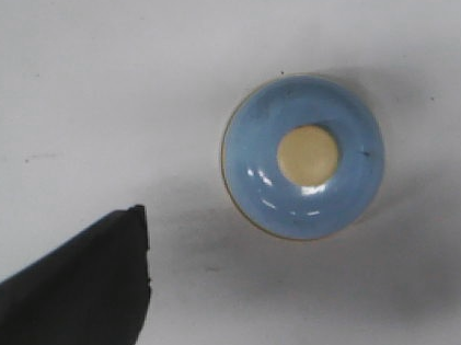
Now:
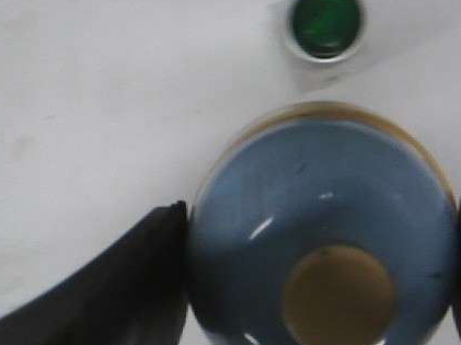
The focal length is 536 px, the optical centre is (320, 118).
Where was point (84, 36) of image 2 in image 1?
out of view
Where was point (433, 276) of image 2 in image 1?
on the gripper
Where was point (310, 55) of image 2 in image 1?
out of view
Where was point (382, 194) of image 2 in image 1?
moved
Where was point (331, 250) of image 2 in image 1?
moved
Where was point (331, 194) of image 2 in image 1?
moved
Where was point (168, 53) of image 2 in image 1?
[403, 29]
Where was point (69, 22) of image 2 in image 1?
out of view
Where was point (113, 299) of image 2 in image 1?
on the gripper
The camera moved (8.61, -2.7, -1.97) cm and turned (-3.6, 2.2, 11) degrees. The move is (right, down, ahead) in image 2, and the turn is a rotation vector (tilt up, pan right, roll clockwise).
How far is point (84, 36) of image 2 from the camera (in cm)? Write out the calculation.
Same point in image 1: out of view, so can't triangulate
Depth by eye ≈ 24.1 cm
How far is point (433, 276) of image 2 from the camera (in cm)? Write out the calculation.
Same point in image 1: it moves with the camera, so can't triangulate
Depth by eye ≈ 10.1 cm
